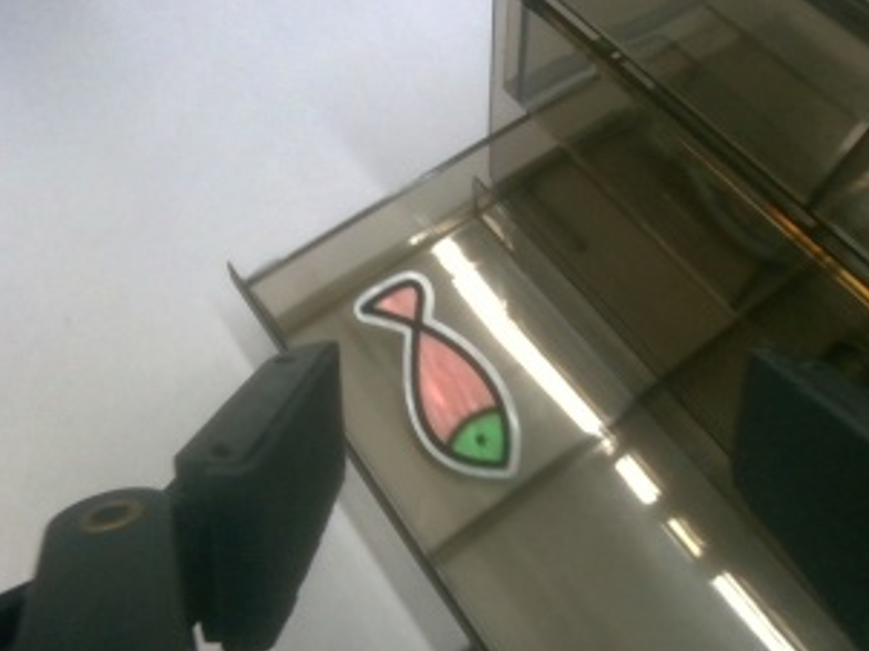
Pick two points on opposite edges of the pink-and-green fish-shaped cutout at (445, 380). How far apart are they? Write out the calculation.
Physical size ≈ 6.3 cm
Endpoints: (393, 277), (495, 477)
Size in pixels = √((495 − 393)² + (477 − 277)²) = 225 px
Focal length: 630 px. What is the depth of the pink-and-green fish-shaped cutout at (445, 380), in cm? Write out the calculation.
Depth = focal length × physical size ÷ size in pixels = 630 × 6.3 ÷ 225 = 17.6 cm
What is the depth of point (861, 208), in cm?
9.3
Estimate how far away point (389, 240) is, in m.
0.18
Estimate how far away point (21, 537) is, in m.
0.15
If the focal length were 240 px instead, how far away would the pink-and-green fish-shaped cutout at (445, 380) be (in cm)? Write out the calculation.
Depth = focal length × physical size ÷ size in pixels = 240 × 6.3 ÷ 225 = 6.7 cm
